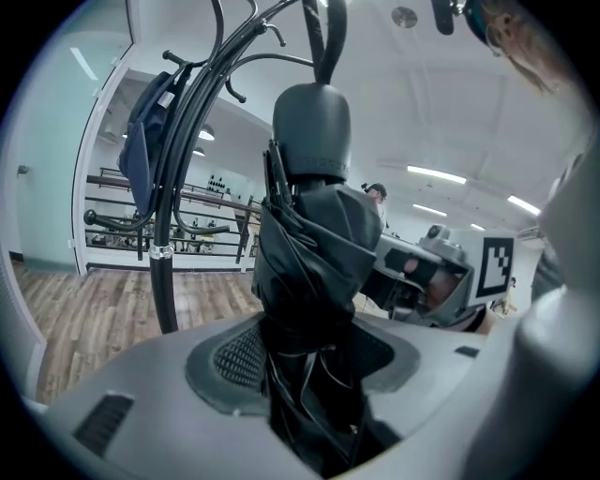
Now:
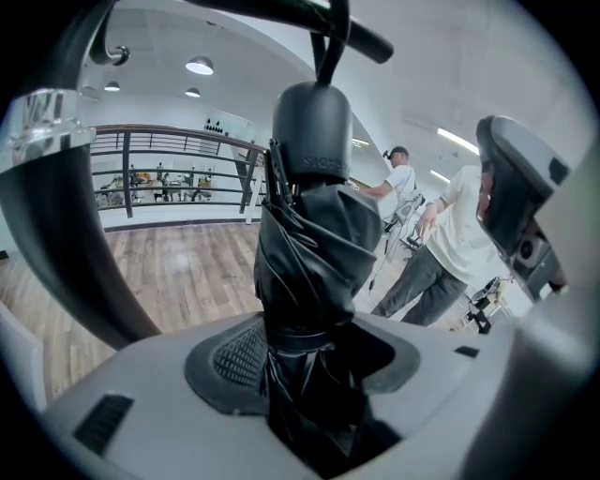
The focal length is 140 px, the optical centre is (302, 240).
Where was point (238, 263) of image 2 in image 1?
[231, 307]
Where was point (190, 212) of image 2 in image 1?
[192, 261]
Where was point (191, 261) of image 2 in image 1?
[191, 302]
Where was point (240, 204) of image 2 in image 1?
[236, 256]
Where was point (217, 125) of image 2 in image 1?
[219, 180]
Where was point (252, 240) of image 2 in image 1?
[245, 287]
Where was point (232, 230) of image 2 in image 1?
[228, 278]
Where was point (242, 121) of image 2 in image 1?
[242, 178]
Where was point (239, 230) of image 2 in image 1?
[234, 278]
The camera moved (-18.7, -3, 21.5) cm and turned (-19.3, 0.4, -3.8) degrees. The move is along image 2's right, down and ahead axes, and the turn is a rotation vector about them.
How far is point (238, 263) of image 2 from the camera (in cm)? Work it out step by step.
Same point in image 1: (231, 307)
Lens distortion: too large to triangulate
Depth ≈ 125.0 cm
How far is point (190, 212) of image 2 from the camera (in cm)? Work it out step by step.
Same point in image 1: (192, 261)
Lens distortion: too large to triangulate
Depth ≈ 142.0 cm
